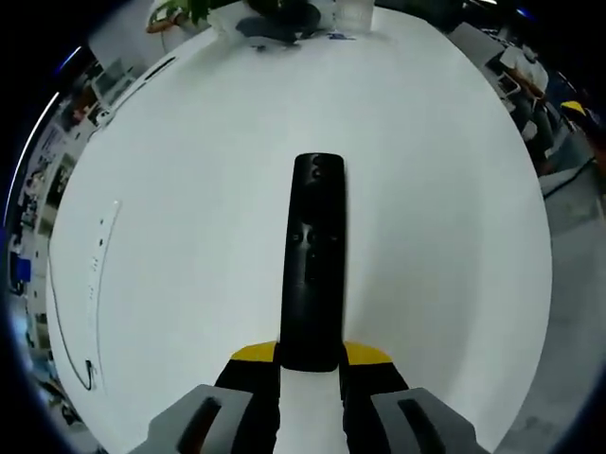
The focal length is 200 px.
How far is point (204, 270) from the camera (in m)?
0.14
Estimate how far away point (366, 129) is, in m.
0.17
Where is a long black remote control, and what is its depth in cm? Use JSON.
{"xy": [314, 259], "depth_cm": 11.7}
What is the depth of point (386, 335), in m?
0.13
